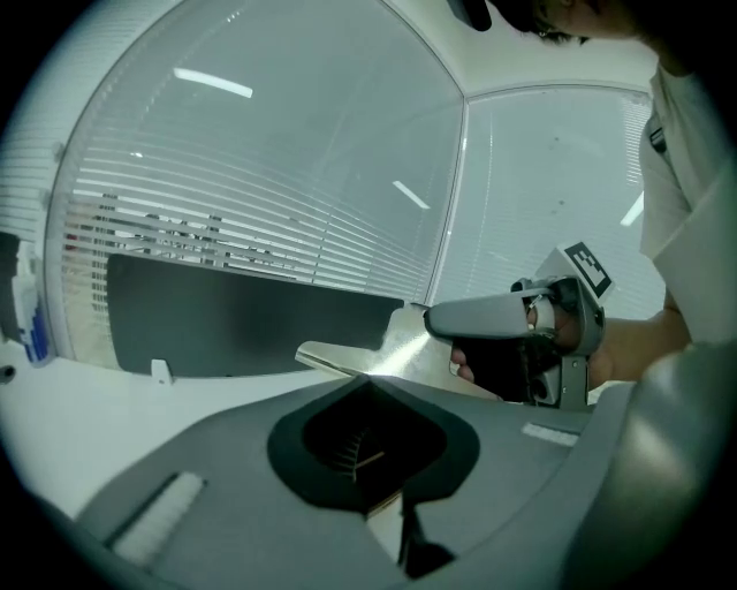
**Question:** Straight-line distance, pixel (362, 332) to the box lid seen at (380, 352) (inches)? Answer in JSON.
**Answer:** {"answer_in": 18.1}

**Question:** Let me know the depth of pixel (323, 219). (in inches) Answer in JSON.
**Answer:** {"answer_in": 16.1}

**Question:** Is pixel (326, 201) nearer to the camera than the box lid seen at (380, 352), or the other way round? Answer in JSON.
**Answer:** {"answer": "box lid seen at (380, 352)"}

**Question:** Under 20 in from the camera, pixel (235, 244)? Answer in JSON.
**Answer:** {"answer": true}

